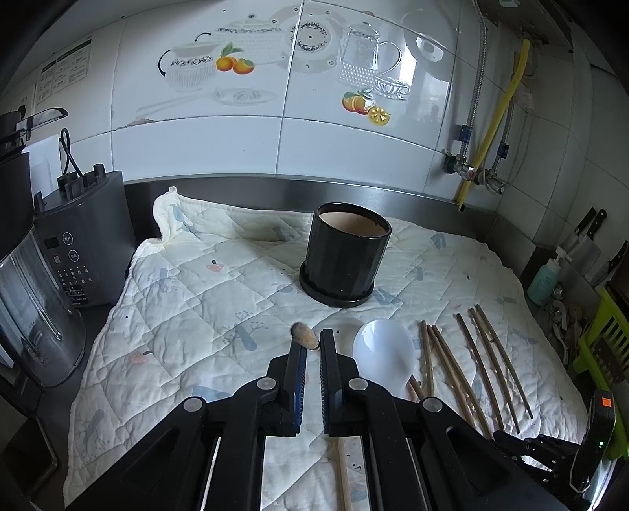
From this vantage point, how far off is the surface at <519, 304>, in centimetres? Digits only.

40.1

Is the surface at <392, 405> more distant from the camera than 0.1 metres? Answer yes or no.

No

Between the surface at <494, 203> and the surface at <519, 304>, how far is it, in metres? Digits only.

0.338

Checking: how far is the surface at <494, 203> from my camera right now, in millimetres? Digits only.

566

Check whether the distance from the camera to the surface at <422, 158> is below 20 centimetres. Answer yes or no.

No

